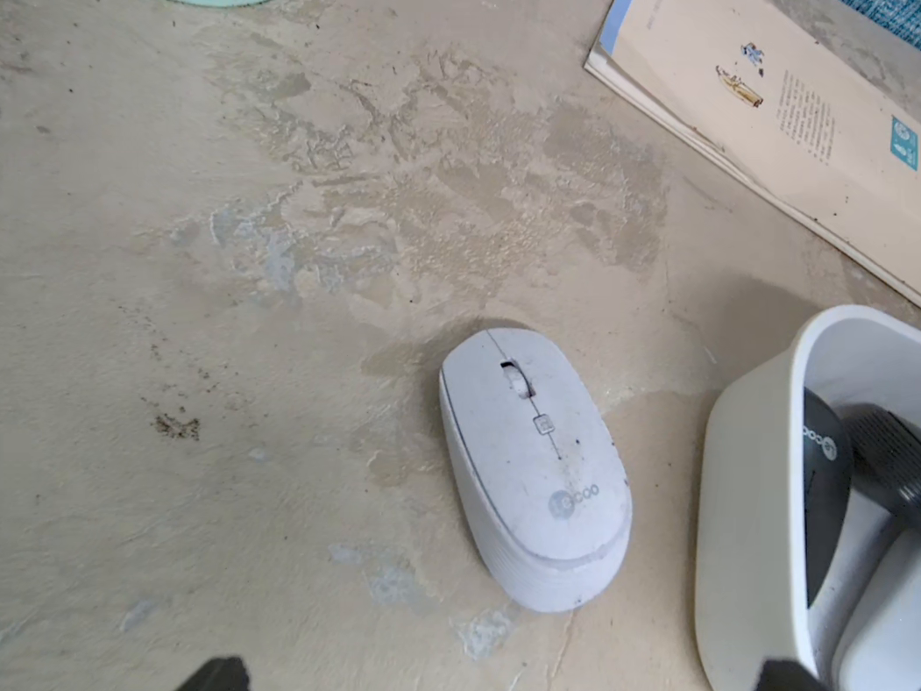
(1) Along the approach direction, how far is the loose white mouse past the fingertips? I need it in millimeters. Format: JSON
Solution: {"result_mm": 98}
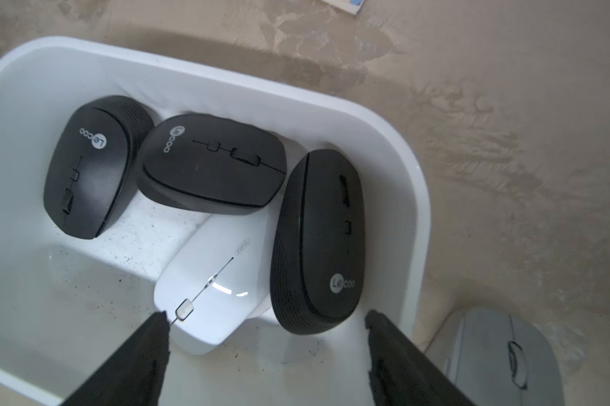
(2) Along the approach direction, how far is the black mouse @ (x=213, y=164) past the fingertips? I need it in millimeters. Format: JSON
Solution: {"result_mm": 76}
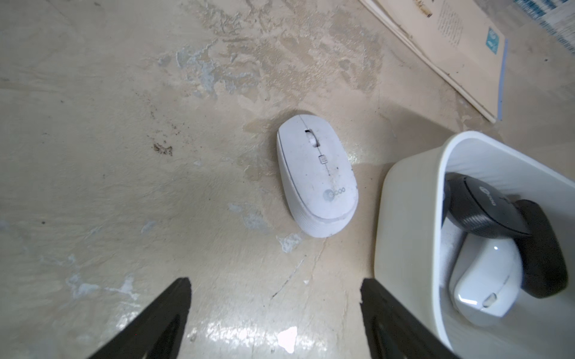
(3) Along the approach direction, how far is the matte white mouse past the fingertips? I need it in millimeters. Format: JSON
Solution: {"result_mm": 73}
